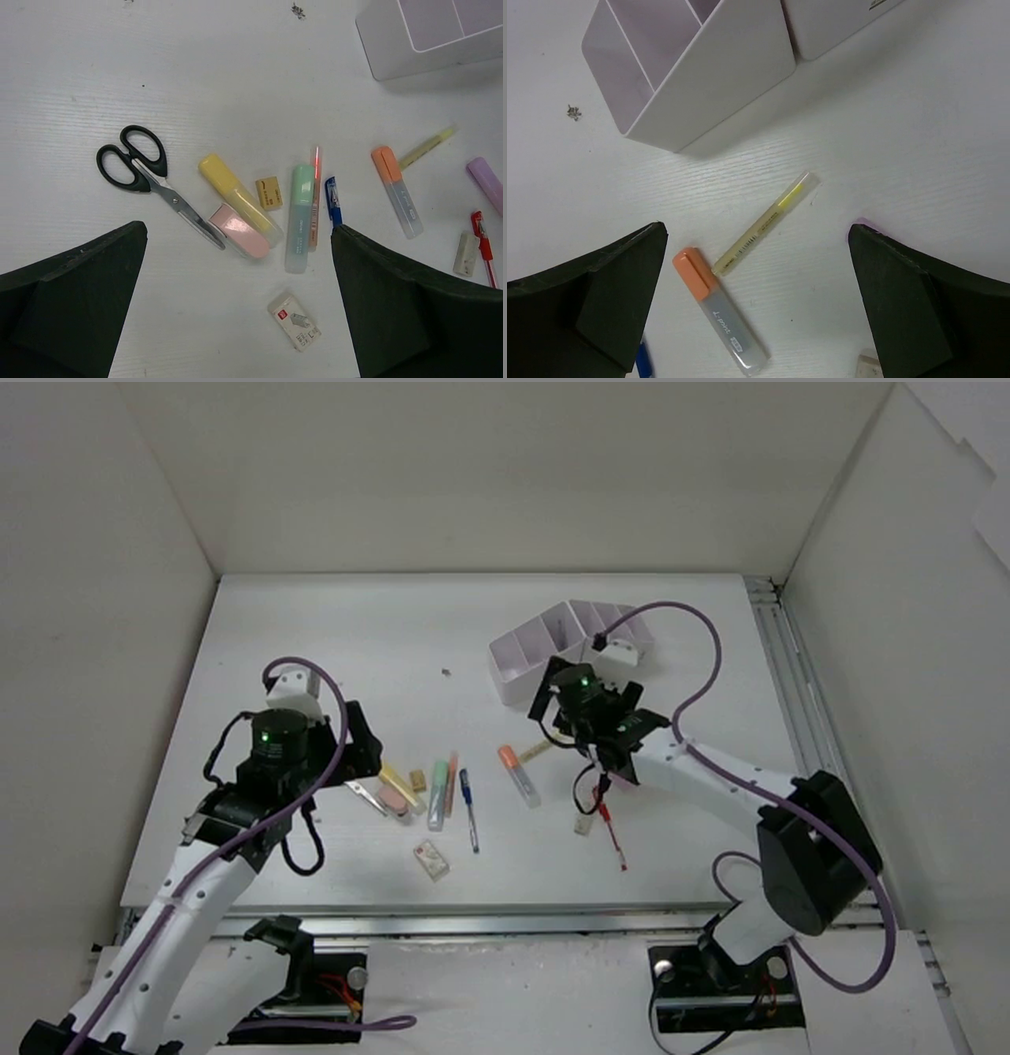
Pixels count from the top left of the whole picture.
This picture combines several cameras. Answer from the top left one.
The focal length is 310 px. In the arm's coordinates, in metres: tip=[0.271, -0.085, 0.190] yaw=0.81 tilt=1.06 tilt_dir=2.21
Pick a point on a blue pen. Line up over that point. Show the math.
Blue pen: at (334, 203)
Going straight down, the gripper lands at: (195, 235)
Error right in the image ≈ 0.158 m
Error up in the image ≈ 0.037 m
Image right, in the arm's axes = (cos(yaw), sin(yaw)) = (cos(0.81), sin(0.81)) = (0.689, 0.724)
Image up, in the arm's axes = (-sin(yaw), cos(yaw)) = (-0.724, 0.689)
Move = error right × image right + error up × image up = 0.158 × (0.689, 0.724) + 0.037 × (-0.724, 0.689) = (0.082, 0.140) m
Target = tip + move = (0.271, -0.085) + (0.082, 0.140) = (0.353, 0.055) m
Distance to move = √(0.082² + 0.140²) = 0.162 m
Lined up before moving (within 0.02 m)? 0.162 ≥ 0.02, so no
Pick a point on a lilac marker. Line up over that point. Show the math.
Lilac marker: at (485, 180)
Going straight down, the gripper lands at: (195, 235)
Error right in the image ≈ 0.383 m
Error up in the image ≈ 0.073 m
Image right, in the arm's axes = (cos(yaw), sin(yaw)) = (cos(0.81), sin(0.81)) = (0.689, 0.724)
Image up, in the arm's axes = (-sin(yaw), cos(yaw)) = (-0.724, 0.689)
Move = error right × image right + error up × image up = 0.383 × (0.689, 0.724) + 0.073 × (-0.724, 0.689) = (0.211, 0.328) m
Target = tip + move = (0.271, -0.085) + (0.211, 0.328) = (0.482, 0.243) m
Distance to move = √(0.211² + 0.328²) = 0.390 m
Lined up before moving (within 0.02 m)? 0.390 ≥ 0.02, so no
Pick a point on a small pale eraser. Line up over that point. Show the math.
Small pale eraser: at (465, 254)
Going straight down, the gripper lands at: (195, 235)
Error right in the image ≈ 0.345 m
Error up in the image ≈ -0.023 m
Image right, in the arm's axes = (cos(yaw), sin(yaw)) = (cos(0.81), sin(0.81)) = (0.689, 0.724)
Image up, in the arm's axes = (-sin(yaw), cos(yaw)) = (-0.724, 0.689)
Move = error right × image right + error up × image up = 0.345 × (0.689, 0.724) + (-0.023) × (-0.724, 0.689) = (0.254, 0.234) m
Target = tip + move = (0.271, -0.085) + (0.254, 0.234) = (0.525, 0.149) m
Distance to move = √(0.254² + 0.234²) = 0.345 m
Lined up before moving (within 0.02 m)? 0.345 ≥ 0.02, so no
